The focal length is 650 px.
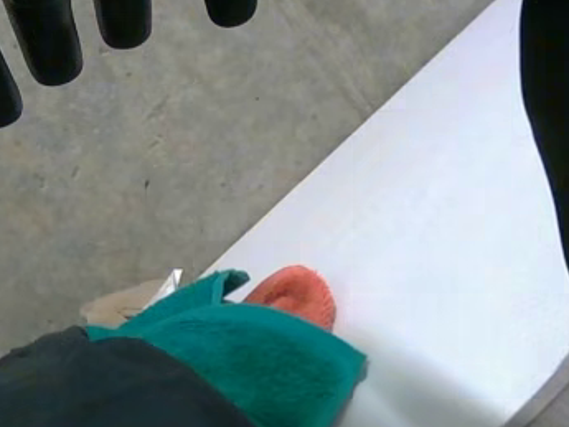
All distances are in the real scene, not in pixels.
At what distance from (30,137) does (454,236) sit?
0.381 meters

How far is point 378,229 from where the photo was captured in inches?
17.29

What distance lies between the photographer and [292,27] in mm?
621

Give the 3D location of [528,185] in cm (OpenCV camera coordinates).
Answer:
(13.1, -1.4, 35.9)

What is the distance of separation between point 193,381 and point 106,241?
0.344 meters

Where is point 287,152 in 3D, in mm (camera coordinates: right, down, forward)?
(2, -58, 638)

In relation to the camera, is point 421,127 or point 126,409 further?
point 421,127

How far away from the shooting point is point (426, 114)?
551mm

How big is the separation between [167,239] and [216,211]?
5.5 cm

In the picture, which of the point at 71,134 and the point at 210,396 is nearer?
the point at 210,396

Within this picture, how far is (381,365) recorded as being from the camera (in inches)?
12.48

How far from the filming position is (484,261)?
1.083 feet

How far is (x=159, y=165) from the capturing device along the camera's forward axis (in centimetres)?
60.1

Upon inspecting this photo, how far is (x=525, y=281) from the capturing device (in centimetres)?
29.8

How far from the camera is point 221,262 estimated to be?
2.021 feet

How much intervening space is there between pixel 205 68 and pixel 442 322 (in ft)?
1.226

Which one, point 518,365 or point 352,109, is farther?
point 352,109
